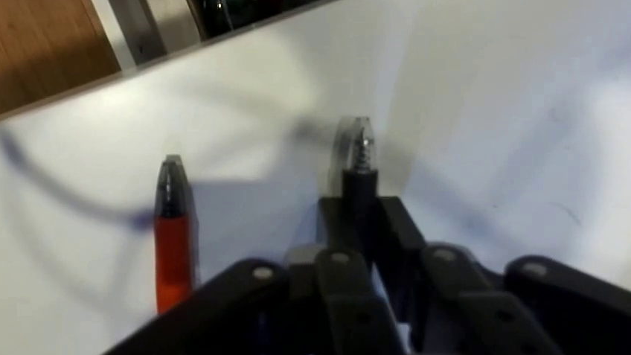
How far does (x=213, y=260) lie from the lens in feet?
0.56

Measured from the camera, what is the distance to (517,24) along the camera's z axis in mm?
168

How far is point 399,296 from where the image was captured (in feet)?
0.48

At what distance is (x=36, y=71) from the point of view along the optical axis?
2.623ft

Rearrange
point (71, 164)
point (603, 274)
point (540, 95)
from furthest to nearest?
point (603, 274)
point (540, 95)
point (71, 164)

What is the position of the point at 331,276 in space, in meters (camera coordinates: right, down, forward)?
(0.003, 0.022, 0.121)

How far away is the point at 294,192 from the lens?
17.0 centimetres

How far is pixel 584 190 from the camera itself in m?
0.19

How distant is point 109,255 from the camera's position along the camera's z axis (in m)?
0.16

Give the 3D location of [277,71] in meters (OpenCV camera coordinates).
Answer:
(-0.011, -0.031, 0.158)

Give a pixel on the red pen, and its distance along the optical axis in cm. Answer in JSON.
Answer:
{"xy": [173, 260], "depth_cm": 15.5}

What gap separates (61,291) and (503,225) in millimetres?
144

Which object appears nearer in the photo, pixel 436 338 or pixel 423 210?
pixel 436 338

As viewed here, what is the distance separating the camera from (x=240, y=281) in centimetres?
11.6

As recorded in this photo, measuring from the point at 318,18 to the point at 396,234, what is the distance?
0.07 meters

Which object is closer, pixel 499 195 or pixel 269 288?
pixel 269 288

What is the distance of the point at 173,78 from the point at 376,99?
60 mm

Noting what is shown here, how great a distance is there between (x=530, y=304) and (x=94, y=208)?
11.9 cm
